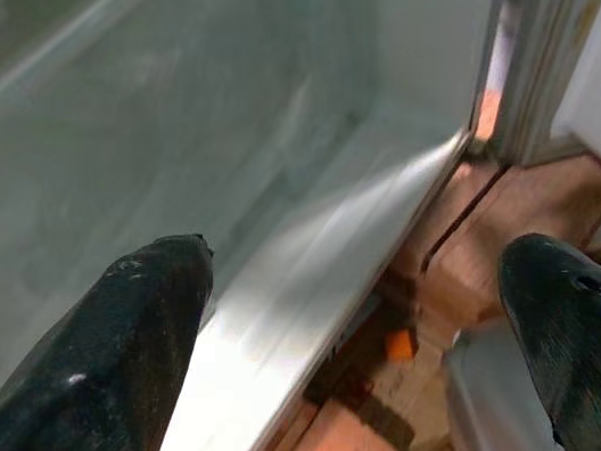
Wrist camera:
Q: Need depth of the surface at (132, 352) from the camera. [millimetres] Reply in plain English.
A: The range from the camera to the surface at (132, 352) is 65mm.
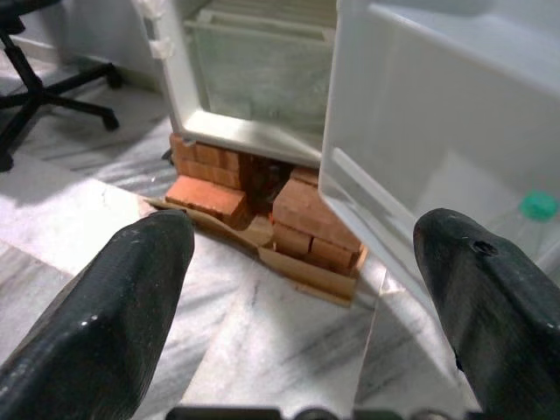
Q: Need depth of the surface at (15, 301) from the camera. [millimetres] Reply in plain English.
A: The range from the camera to the surface at (15, 301) is 875mm.
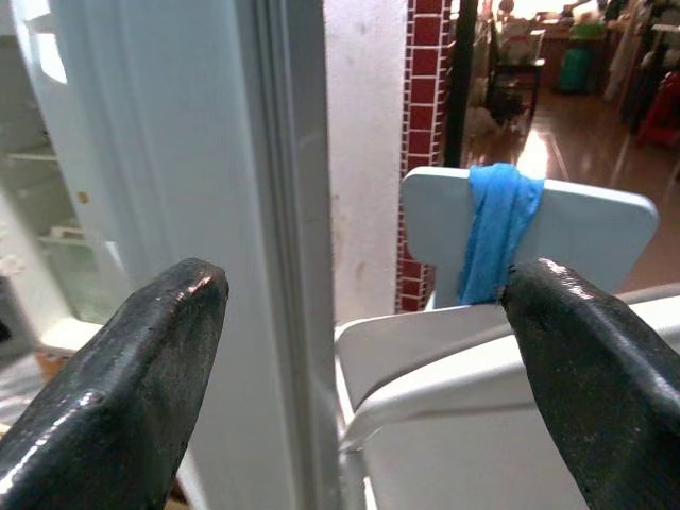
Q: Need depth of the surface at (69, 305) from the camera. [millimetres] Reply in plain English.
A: The range from the camera to the surface at (69, 305) is 1033mm.
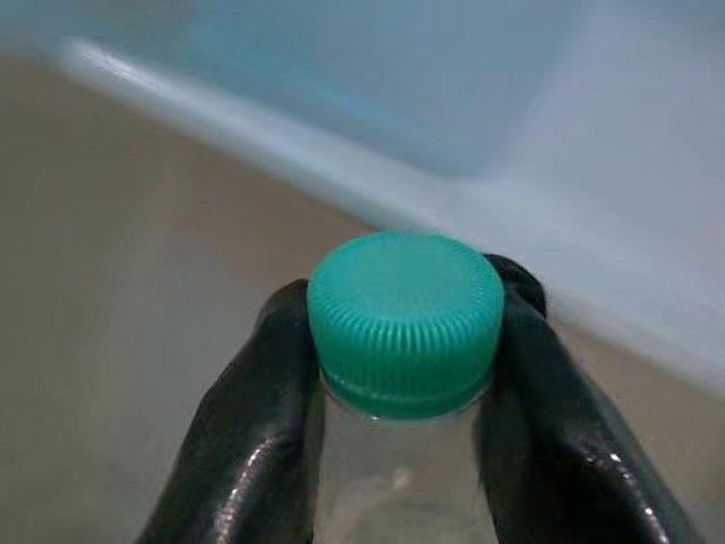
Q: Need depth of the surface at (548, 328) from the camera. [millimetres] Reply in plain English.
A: The range from the camera to the surface at (548, 328) is 69mm.
